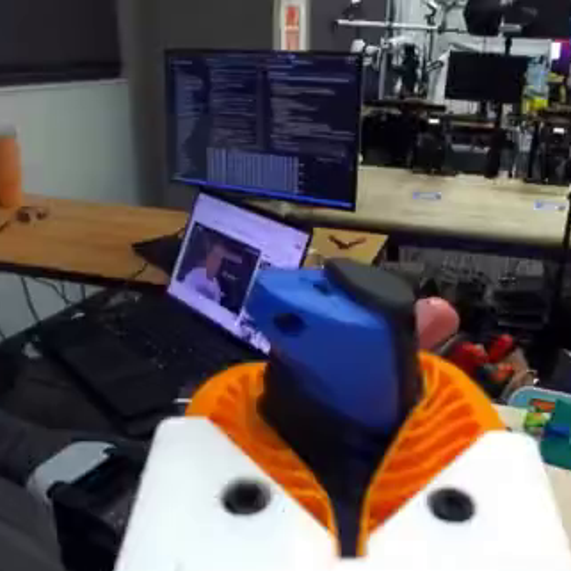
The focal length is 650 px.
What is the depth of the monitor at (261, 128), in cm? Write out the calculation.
True size ≈ 34.6 cm
Edge pixels: (261, 196), (263, 52)
Size in pixels = √((263 − 261)² + (196 − 52)²) = 144 px
Distance from the camera = focal length × true size ÷ size in pixels = 650 × 34.6 ÷ 144 = 156.2 cm
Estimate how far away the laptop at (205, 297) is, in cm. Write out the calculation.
True size ≈ 38.6 cm
Edge pixels: (90, 397), (289, 225)
Size in pixels = √((289 − 90)² + (397 − 225)²) = 263 px
Distance from the camera = focal length × true size ÷ size in pixels = 650 × 38.6 ÷ 263 = 95.4 cm
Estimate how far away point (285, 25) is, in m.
3.008
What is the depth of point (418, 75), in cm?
411.8
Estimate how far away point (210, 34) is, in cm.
302.5
